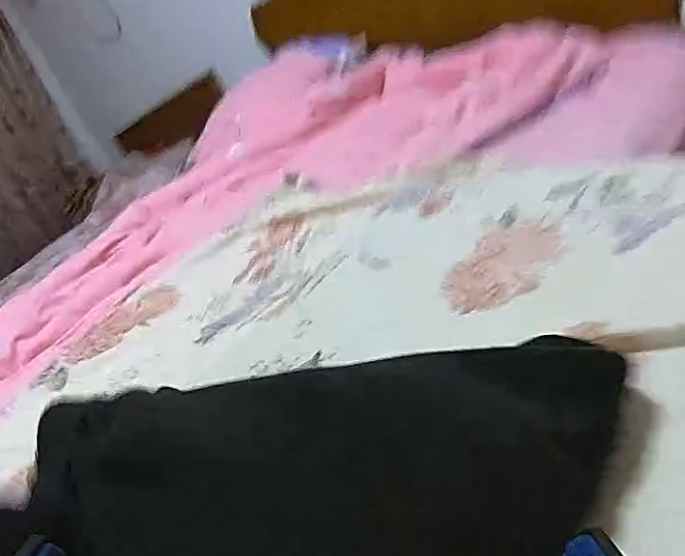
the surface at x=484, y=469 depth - 19 cm
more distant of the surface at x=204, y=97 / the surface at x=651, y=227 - the surface at x=204, y=97
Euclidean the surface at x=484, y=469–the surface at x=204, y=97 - 315 cm
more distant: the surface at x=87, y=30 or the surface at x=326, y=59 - the surface at x=87, y=30
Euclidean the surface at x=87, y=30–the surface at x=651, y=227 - 387 cm
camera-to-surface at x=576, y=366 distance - 23 cm
